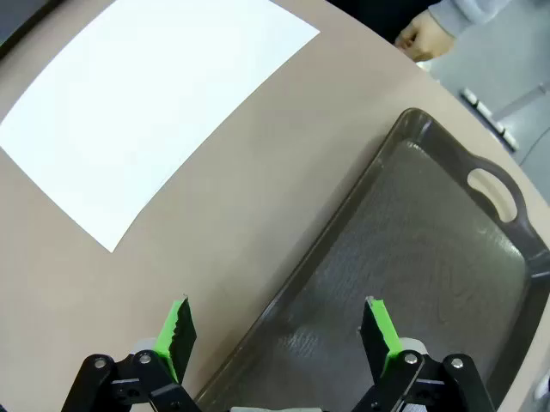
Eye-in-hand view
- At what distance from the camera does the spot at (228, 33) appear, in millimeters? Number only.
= 284
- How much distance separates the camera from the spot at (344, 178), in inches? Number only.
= 10.7
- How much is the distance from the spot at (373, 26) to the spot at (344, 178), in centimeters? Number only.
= 40.6
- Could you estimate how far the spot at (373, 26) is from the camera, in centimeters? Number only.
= 48.7
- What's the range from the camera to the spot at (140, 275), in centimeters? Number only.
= 23.2
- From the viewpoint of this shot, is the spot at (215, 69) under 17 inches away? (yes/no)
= yes
